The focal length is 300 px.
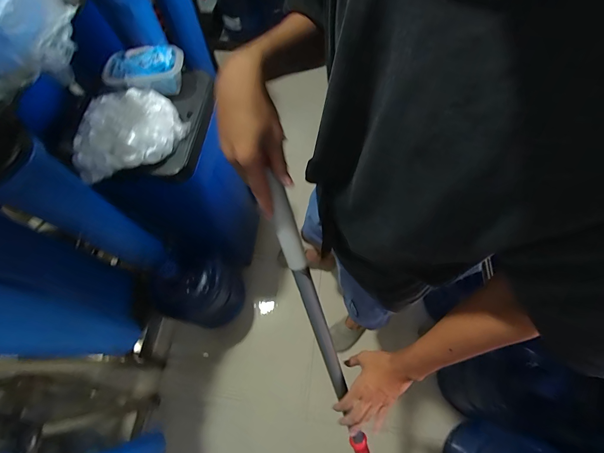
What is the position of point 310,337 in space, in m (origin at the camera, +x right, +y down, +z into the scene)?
(0.036, 0.463, 1.260)

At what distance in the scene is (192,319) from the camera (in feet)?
3.062

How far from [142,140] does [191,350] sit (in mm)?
970

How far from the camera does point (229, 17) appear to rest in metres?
1.698

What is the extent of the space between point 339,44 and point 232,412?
3.943ft

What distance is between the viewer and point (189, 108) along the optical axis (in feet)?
2.379

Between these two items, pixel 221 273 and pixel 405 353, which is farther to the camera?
pixel 221 273

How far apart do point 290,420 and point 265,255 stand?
717 mm

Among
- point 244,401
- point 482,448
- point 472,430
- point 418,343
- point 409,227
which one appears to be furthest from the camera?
point 244,401

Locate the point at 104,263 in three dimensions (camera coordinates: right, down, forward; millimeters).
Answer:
(-864, 162, 1319)

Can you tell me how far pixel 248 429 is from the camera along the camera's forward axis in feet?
3.480

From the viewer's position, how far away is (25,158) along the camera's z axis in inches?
18.18

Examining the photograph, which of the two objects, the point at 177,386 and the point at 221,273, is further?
the point at 177,386

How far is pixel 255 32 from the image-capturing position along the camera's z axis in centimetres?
182.0

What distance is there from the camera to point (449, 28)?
174mm

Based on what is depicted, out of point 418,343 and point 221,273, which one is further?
point 221,273

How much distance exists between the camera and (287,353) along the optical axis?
1.228m

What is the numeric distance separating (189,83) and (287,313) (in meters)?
0.942

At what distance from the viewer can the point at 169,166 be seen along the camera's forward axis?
669 millimetres

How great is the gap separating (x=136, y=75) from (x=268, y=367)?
1.063 m

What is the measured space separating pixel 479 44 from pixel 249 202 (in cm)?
111.7

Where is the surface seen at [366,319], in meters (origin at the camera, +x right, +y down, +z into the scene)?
(0.143, 0.208, 0.675)

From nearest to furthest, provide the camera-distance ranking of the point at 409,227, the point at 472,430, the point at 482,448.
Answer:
the point at 409,227
the point at 482,448
the point at 472,430
